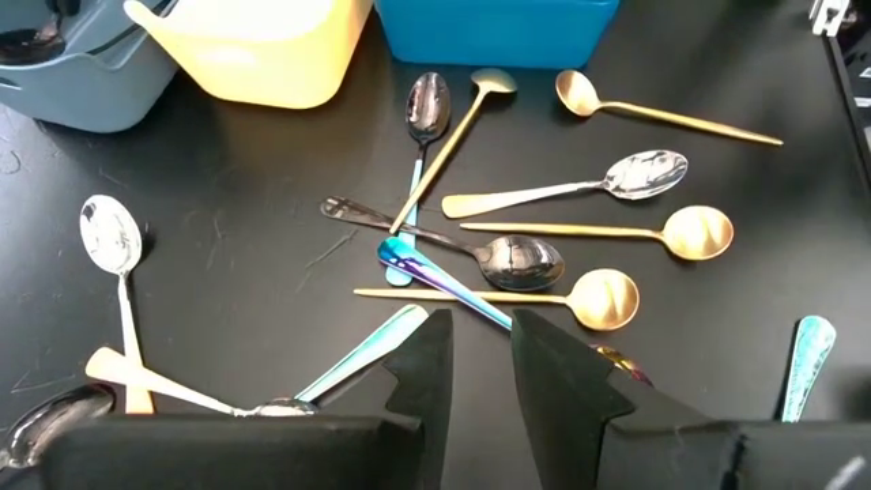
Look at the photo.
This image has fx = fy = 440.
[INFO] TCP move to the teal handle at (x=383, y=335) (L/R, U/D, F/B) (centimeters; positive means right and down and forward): [-4.6, 8.9, 14.4]
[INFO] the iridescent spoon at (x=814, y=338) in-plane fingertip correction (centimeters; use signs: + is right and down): [21.6, 8.5]
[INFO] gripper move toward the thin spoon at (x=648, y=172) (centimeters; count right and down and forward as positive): [13.3, -0.2, 20.7]
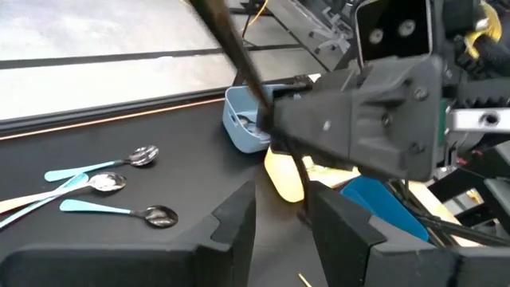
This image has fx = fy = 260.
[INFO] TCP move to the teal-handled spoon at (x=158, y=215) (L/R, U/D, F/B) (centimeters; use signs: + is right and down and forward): [-17.3, 19.4, 25.8]
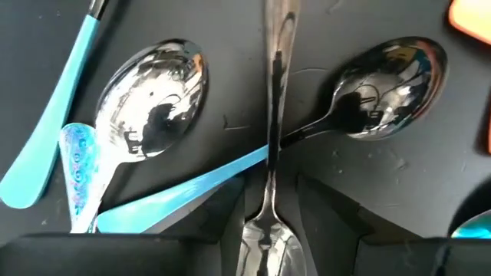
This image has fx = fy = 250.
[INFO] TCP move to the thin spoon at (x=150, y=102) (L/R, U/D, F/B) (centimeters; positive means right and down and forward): [-4.9, -3.6, 0.2]
